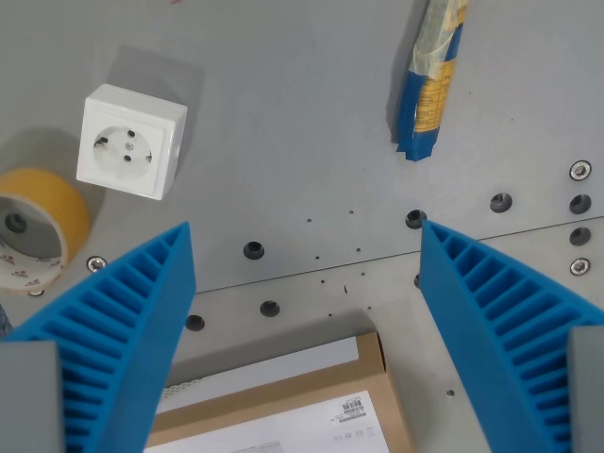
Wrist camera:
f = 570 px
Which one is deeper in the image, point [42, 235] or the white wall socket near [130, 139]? point [42, 235]
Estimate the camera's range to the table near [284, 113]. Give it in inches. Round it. 17 in
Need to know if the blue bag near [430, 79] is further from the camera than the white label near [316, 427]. no
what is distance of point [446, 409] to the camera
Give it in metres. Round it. 0.58 m
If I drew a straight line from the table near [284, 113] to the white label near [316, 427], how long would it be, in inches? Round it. 11 in
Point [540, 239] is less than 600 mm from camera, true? yes
